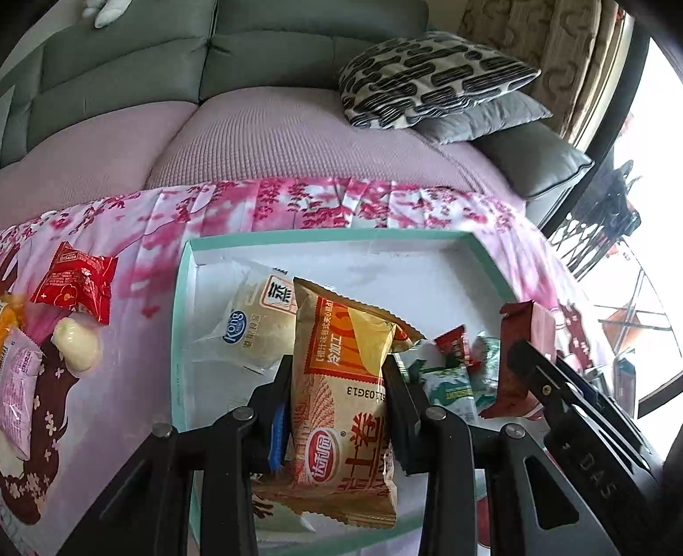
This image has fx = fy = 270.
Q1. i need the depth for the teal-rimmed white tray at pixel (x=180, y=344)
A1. 151 mm

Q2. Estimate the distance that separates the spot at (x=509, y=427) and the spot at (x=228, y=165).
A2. 396 mm

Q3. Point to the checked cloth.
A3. no checked cloth in view

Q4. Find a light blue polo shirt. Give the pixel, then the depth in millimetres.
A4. not visible

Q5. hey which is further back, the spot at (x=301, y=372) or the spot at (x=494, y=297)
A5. the spot at (x=494, y=297)

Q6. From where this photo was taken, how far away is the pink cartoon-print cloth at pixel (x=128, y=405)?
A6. 129 mm

